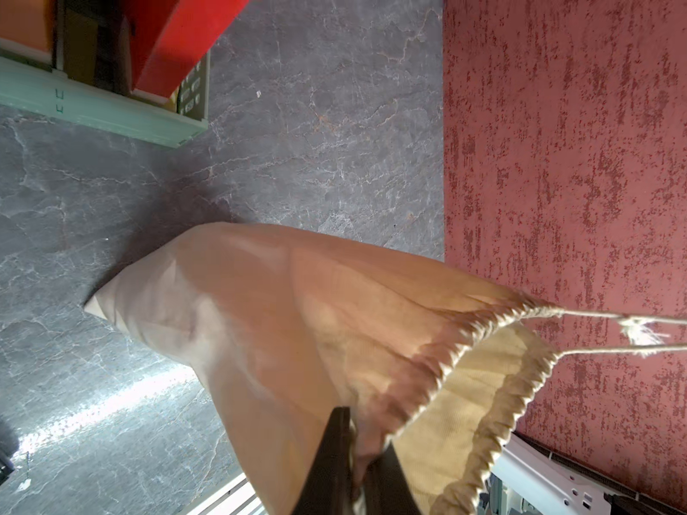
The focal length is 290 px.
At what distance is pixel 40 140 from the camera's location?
23.4 cm

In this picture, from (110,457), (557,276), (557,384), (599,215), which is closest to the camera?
(110,457)

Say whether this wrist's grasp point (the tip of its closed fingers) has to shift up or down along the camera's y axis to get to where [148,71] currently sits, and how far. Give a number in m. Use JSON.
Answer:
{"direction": "up", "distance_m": 0.148}

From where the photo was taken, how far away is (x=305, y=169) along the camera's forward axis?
0.402m

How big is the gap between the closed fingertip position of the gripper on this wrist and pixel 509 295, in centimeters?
7.7

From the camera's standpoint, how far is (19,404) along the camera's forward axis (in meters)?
0.239

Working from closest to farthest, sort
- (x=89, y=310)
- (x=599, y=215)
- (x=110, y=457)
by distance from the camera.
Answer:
(x=89, y=310), (x=110, y=457), (x=599, y=215)

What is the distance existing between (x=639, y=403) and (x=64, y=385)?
0.868m

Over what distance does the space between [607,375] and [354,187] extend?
618 millimetres

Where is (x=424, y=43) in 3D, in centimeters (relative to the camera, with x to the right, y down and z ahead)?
(16.1, -39.5, 56.4)

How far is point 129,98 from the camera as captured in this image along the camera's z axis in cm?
20.5

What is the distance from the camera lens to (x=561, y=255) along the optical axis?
0.580m

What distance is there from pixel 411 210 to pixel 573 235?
12.76 inches

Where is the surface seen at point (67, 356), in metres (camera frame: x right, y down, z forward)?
(-0.233, 0.078, 0.255)

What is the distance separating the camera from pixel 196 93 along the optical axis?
0.791 ft

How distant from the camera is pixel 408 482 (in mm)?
63

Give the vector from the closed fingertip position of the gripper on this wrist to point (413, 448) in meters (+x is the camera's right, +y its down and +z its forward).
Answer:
(0.031, 0.039, 0.047)

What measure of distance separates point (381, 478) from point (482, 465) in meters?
0.112

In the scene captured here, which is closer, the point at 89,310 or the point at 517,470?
the point at 89,310

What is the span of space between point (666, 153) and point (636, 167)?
38mm

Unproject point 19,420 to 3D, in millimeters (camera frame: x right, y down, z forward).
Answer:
(-255, 121, 240)

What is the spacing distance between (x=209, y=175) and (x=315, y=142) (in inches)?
6.10

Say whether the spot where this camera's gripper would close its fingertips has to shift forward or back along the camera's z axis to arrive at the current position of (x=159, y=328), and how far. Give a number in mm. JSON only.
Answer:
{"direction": "forward", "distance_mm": 113}

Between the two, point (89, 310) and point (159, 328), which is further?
point (89, 310)

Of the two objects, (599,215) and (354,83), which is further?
(599,215)

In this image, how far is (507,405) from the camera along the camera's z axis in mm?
150

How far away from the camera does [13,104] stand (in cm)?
21.7
